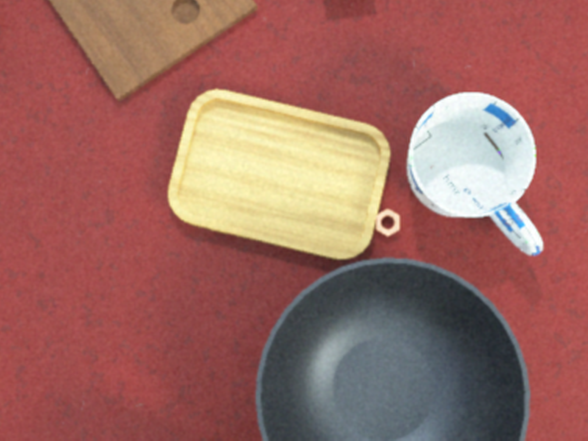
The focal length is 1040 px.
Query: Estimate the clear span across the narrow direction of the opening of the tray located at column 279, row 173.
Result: around 3.3 inches
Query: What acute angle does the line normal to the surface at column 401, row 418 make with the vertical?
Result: around 0°
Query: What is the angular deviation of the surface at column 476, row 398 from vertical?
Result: around 43°
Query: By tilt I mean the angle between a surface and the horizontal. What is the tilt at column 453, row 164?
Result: around 0°
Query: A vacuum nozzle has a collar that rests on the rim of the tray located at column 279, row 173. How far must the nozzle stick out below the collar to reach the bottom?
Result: around 0.4 inches
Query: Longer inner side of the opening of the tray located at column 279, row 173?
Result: around 5.2 inches
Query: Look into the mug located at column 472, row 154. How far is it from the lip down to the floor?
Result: around 2.4 inches
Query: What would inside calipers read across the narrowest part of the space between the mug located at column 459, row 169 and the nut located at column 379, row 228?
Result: around 0.7 inches
